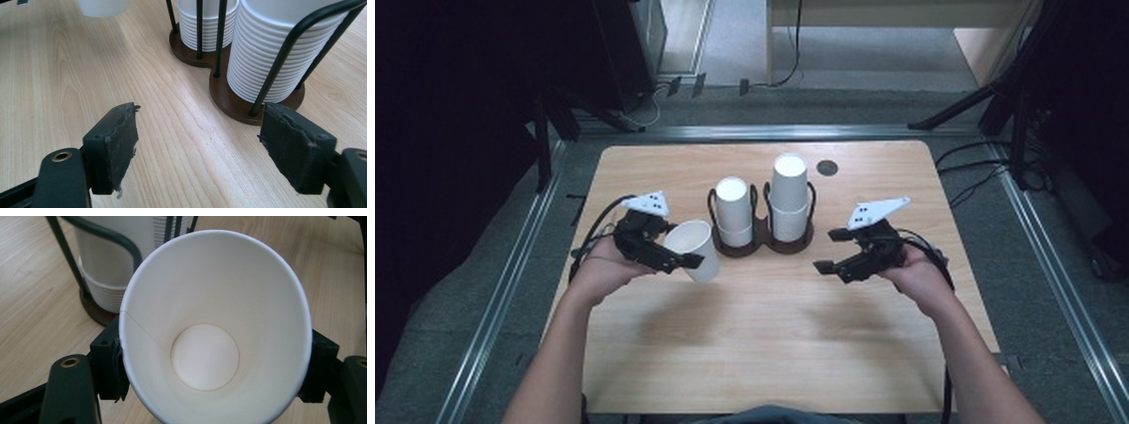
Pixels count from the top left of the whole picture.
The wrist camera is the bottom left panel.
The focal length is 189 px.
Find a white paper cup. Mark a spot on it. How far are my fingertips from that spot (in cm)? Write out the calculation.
Where the fingertips would meet: pixel (200, 323), depth ≈ 11.2 cm
White paper cup: pixel (216, 329), depth ≈ 13.5 cm
Forward = object depth − fingertip depth = 13.5 − 11.2 = 2.3 cm
Right of the fingertips ≈ 1.4 cm
Down from the fingertips ≈ 0.5 cm
Straight-line distance = √(forward² + right² + down²) = √(2.3² + 1.4² + 0.5²) = 2.7 cm
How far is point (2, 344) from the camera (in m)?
0.191
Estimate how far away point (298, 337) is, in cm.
7.2
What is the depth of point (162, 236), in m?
0.181
